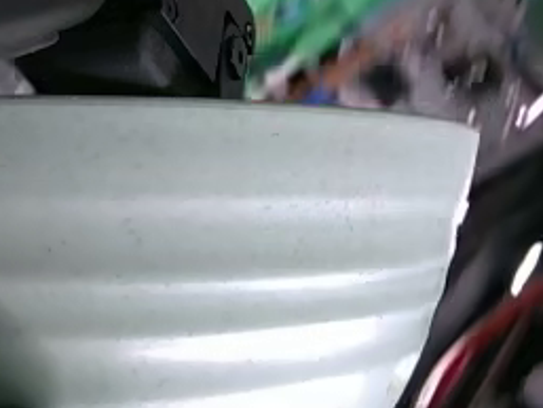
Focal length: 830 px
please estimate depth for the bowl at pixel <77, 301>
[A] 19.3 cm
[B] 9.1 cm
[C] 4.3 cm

B

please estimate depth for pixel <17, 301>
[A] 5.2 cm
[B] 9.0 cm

B

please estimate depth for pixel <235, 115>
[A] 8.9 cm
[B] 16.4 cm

A

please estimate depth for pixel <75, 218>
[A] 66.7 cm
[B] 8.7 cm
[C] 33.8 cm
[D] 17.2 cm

B

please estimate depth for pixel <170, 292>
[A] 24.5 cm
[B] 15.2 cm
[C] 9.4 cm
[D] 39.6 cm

C

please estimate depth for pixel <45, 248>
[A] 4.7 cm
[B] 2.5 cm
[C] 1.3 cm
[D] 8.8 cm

D

